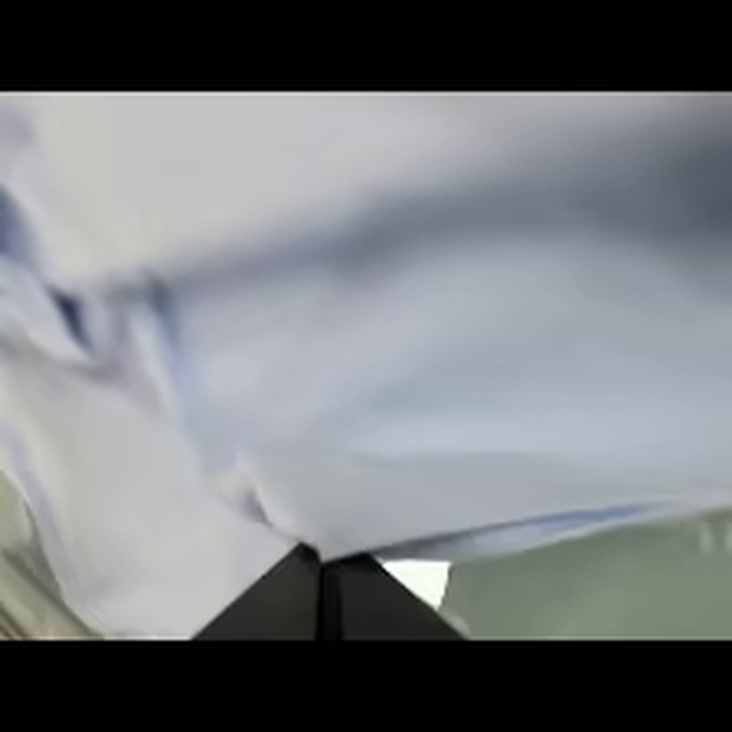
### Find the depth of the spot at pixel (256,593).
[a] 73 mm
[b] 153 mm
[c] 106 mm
b

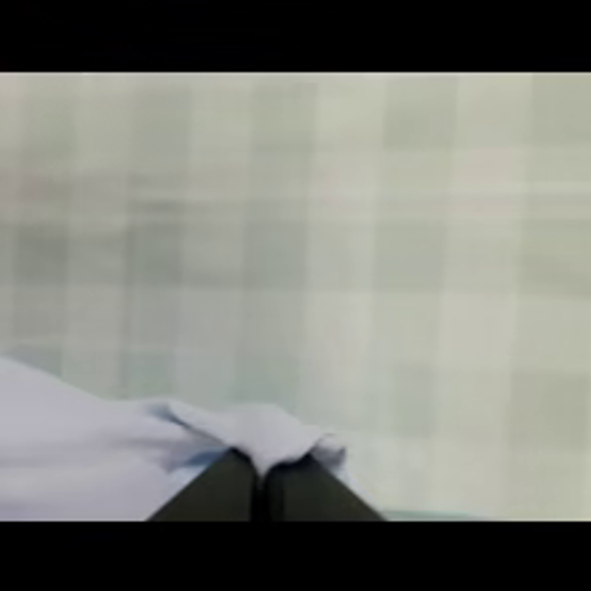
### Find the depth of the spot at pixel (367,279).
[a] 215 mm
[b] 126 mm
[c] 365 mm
c

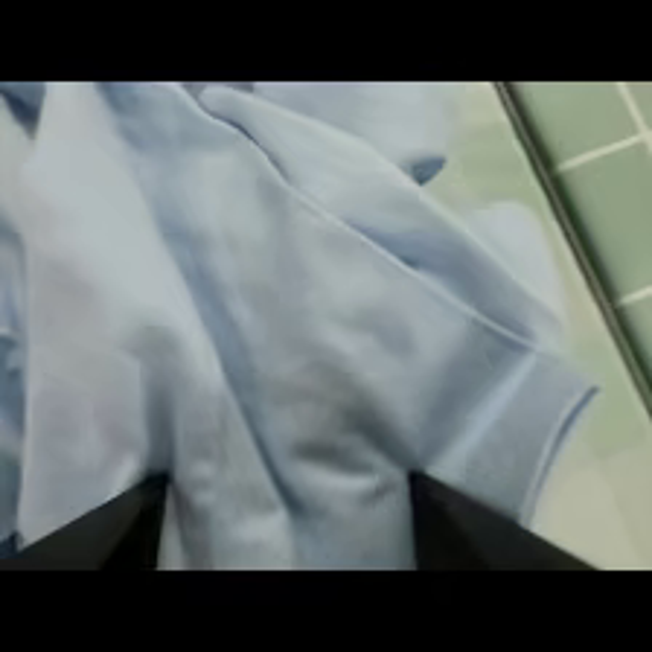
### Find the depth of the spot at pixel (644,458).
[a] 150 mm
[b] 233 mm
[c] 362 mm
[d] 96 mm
b

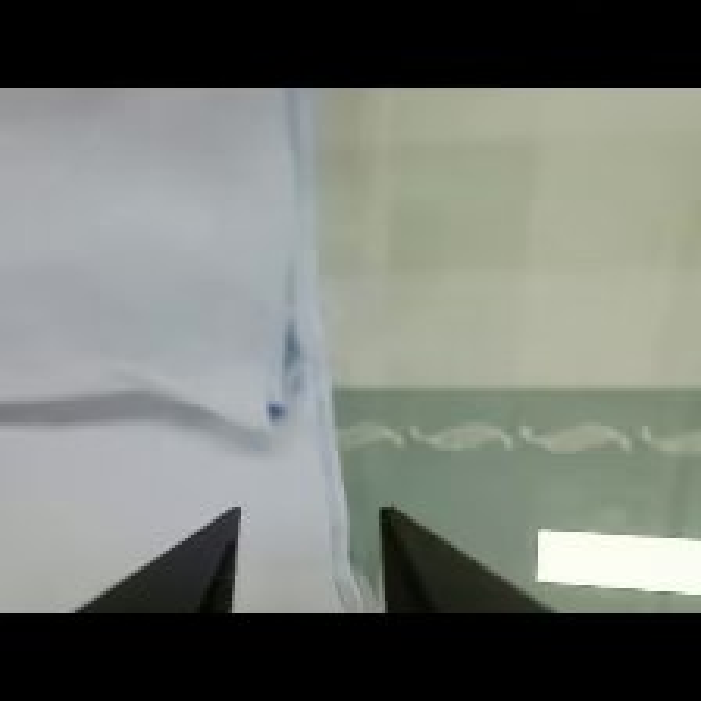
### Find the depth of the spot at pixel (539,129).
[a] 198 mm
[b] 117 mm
a

